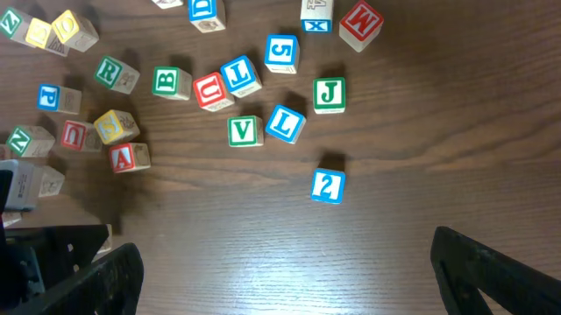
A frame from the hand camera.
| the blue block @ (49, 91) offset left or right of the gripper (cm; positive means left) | +27.2 |
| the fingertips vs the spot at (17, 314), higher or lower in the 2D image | higher |
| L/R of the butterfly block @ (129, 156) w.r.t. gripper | left |
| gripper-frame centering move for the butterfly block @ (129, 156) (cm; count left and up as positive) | (+16.6, -6.0) |
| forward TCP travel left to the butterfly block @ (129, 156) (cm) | 21.3 |
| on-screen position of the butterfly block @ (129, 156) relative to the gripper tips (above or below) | above |
